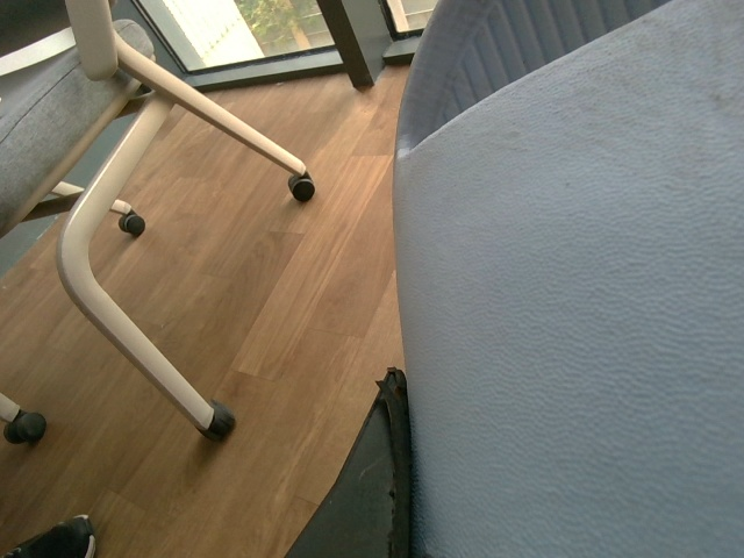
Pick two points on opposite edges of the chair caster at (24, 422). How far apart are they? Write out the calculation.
True span ~ 5.8 cm
Edges: (24, 412), (24, 442)
Span in the image = 442 - 412 = 30 px
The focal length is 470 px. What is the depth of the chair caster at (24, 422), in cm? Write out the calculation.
Depth = focal length * true span / span in the image = 470 * 5.8 / 30 = 90.9 cm
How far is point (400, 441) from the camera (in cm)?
6.7
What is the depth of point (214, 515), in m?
0.68
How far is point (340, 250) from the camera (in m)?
0.90
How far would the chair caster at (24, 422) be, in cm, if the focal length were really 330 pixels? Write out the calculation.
Depth = focal length * true span / span in the image = 330 * 5.8 / 30 = 63.8 cm
